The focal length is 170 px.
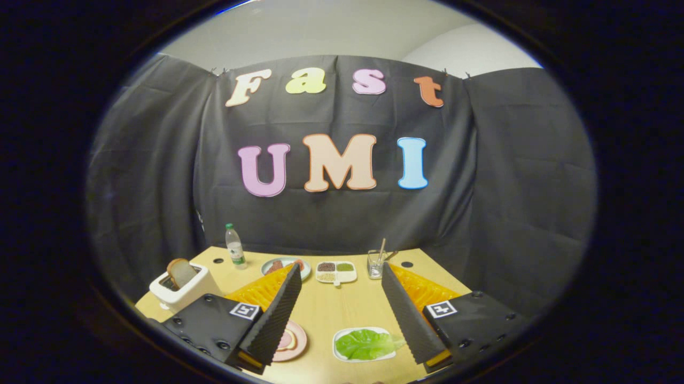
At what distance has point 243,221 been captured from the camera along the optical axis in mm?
864

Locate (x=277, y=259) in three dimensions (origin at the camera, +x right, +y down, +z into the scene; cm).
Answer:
(-31.1, 31.4, 70.5)

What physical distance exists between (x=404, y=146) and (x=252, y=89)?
1.00m

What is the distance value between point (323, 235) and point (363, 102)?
0.85 meters

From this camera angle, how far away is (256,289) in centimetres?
9.0

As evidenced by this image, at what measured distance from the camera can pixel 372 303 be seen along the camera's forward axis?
459 mm

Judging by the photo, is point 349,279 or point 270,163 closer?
point 349,279

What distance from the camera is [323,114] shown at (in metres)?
0.81

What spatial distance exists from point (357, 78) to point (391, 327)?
1.27 metres

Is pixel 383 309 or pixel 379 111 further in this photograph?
pixel 379 111

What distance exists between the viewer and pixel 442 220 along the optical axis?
2.899 feet

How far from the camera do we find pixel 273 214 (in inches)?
34.28

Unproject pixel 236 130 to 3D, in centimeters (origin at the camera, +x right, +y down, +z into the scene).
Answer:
(-62.9, -45.3, 79.1)

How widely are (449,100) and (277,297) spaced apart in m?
1.24

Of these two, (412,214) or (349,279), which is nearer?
(349,279)

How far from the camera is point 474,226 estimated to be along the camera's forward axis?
83.2 centimetres

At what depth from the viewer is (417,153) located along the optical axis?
0.85 m

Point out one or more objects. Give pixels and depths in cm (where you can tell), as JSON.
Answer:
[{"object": "white tray", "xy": [343, 358]}, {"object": "brown bread slice", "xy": [181, 272]}, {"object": "wooden table", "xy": [342, 309], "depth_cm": 43.1}, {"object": "white toaster", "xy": [179, 293]}]
